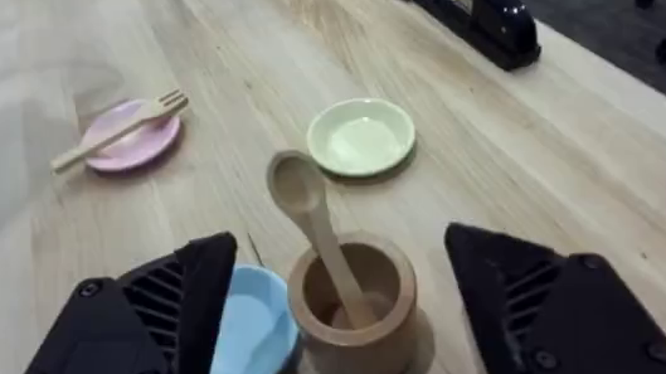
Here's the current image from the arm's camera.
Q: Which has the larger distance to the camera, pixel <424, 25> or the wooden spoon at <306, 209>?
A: pixel <424, 25>
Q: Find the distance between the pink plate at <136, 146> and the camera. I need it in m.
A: about 0.365 meters
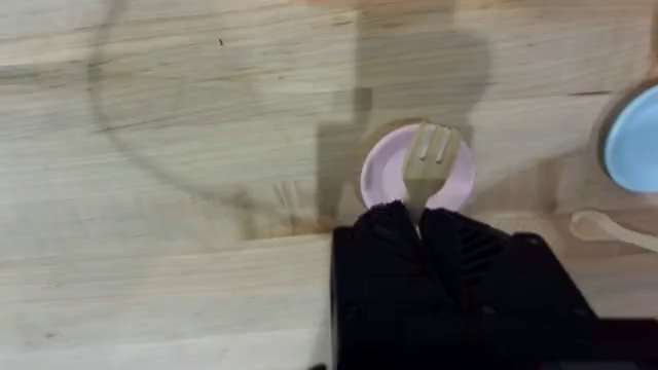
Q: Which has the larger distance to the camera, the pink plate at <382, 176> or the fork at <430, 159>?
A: the pink plate
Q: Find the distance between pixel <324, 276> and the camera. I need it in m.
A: about 0.302 meters
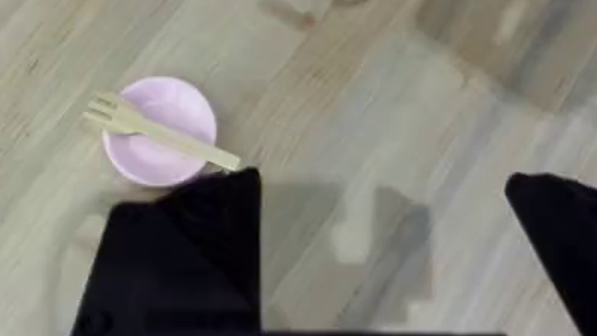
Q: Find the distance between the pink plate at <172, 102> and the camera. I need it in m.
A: about 0.386 meters
